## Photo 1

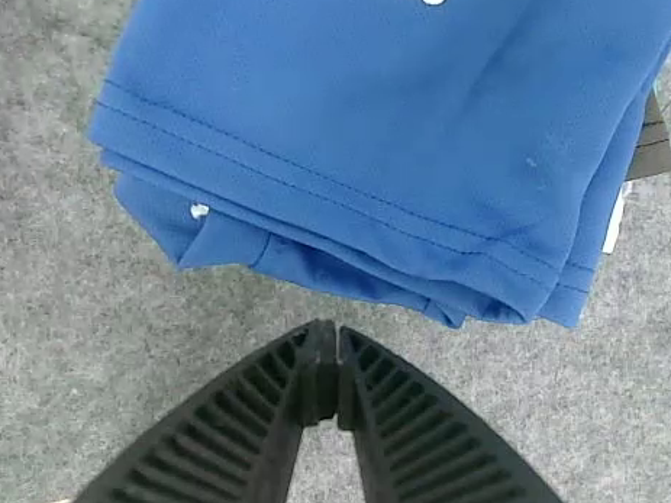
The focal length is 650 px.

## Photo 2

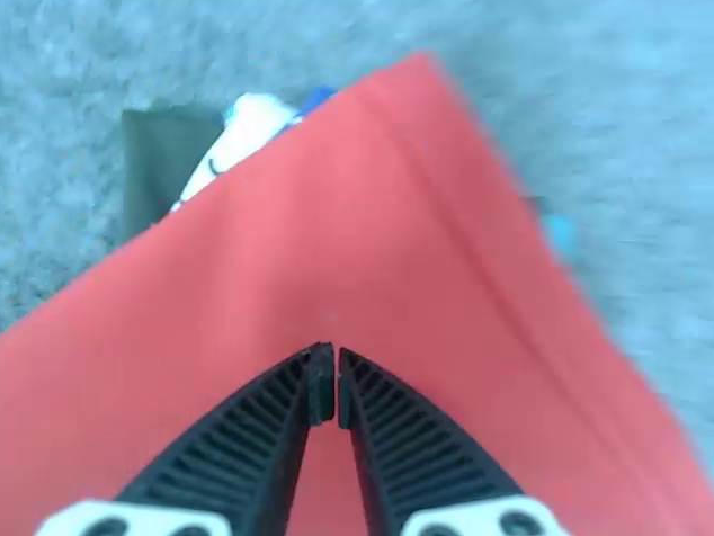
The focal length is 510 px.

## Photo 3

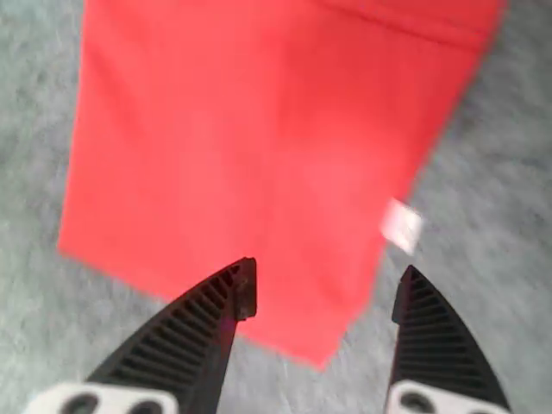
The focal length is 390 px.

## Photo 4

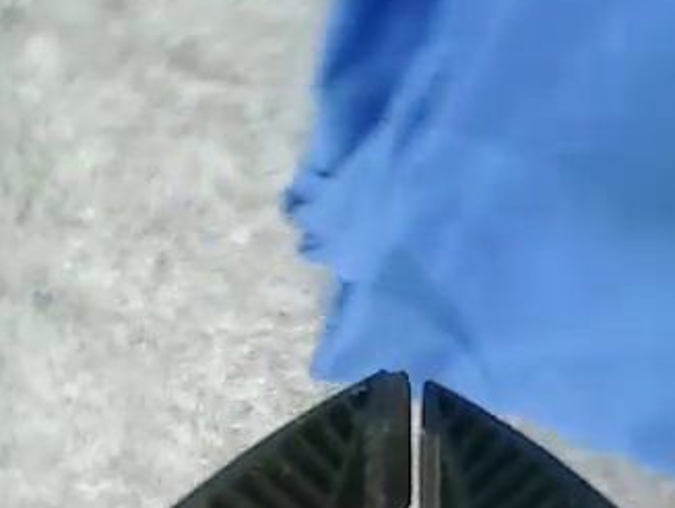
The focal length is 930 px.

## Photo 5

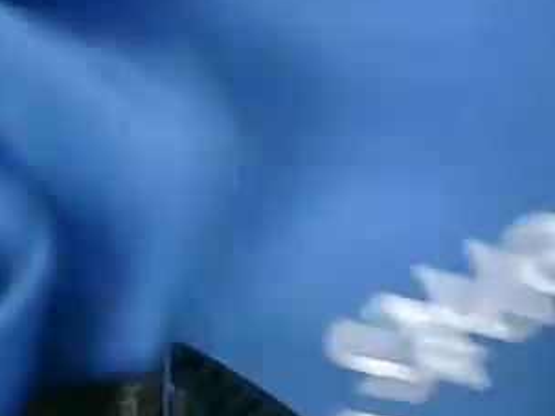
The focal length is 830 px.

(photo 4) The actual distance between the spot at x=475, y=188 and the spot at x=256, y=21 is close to 4.9 centimeters.
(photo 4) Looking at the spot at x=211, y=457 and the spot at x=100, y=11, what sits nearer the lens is the spot at x=100, y=11.
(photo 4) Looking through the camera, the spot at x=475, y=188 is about 17.4 centimeters away.
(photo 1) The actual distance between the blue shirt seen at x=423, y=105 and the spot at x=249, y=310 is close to 12.2 centimeters.
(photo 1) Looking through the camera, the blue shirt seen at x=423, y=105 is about 19.1 centimeters away.
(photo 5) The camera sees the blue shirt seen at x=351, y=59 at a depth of 13.3 centimeters.
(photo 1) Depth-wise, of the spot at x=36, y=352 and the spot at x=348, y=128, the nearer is the spot at x=348, y=128.
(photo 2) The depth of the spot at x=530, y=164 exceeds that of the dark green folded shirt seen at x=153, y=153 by 4.9 centimeters.
